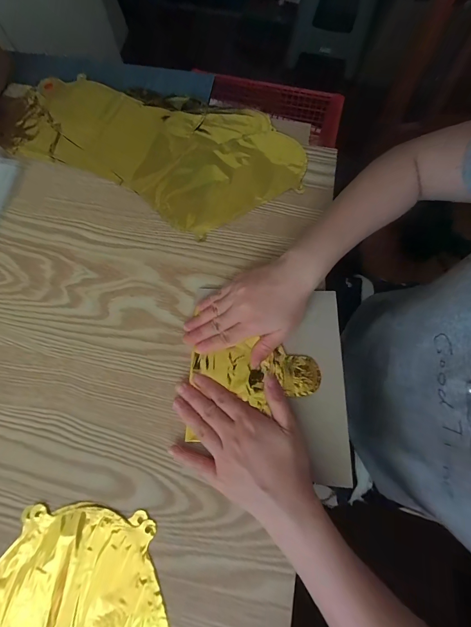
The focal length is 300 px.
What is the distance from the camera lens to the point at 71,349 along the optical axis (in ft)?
1.14

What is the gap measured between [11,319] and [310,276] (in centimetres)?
35.5

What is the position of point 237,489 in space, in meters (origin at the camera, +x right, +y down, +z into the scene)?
(0.001, 0.154, 0.303)

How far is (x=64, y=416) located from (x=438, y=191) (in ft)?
1.57

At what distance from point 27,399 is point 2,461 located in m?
0.06

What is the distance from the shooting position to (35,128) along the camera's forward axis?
0.41 metres

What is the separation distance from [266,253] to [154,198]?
175mm

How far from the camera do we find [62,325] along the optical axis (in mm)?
354

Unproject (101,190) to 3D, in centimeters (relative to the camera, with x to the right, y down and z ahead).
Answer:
(-19.1, -18.0, 39.2)

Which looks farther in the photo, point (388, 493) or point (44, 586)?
point (388, 493)

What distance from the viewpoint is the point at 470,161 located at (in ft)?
0.86

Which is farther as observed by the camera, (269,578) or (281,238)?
(281,238)

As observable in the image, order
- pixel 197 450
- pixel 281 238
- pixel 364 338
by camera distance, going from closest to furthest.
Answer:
1. pixel 197 450
2. pixel 281 238
3. pixel 364 338

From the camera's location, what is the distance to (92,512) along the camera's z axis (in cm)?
32.0

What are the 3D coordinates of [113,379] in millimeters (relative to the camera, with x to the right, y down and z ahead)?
(-137, 66, 343)

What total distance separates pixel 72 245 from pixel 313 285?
0.31 meters

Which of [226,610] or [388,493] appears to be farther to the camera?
[388,493]

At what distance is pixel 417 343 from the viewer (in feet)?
1.01

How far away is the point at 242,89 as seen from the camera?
779mm

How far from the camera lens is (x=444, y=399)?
0.27m

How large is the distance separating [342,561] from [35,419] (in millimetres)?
316

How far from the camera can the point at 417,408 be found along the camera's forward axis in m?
0.30

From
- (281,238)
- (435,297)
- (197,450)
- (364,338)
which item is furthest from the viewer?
(364,338)
